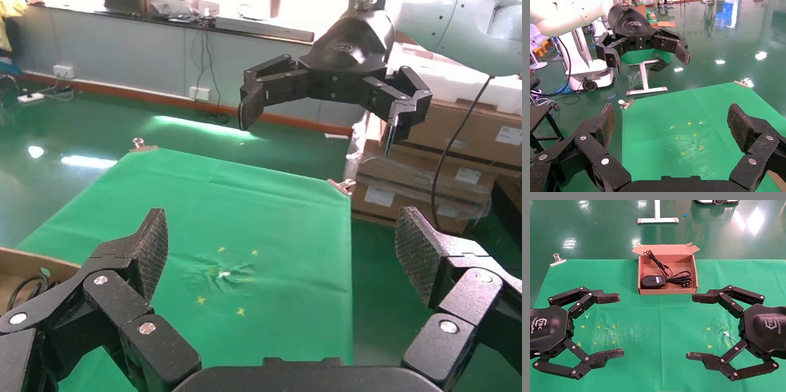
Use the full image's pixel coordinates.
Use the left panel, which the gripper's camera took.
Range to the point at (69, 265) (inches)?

The camera is 21.4 in from the point at (69, 265).

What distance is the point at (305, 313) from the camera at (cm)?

56.7 cm from the camera.

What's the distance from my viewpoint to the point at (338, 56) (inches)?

Maybe 13.6 in.

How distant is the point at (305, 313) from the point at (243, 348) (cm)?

Just about 11.8 cm.

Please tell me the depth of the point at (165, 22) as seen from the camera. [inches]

The camera is 112.7 in from the point at (165, 22).

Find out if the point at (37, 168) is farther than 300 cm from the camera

no

